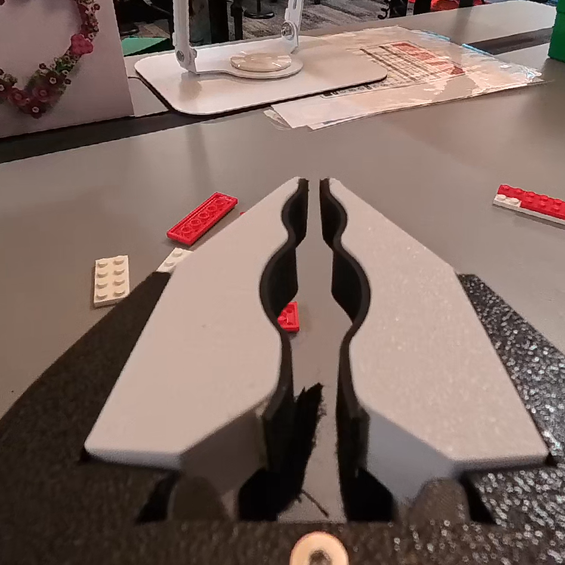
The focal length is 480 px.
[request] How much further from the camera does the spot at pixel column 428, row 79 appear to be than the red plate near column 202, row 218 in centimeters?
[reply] 18
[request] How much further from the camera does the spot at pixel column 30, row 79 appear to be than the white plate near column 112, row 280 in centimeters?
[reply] 10
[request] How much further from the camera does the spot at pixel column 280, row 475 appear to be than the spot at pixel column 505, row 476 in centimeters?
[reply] 12
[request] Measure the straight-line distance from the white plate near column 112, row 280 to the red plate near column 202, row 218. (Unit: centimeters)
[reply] 6
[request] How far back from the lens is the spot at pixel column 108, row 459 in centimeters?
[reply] 7
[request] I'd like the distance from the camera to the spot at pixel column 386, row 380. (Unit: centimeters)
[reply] 8
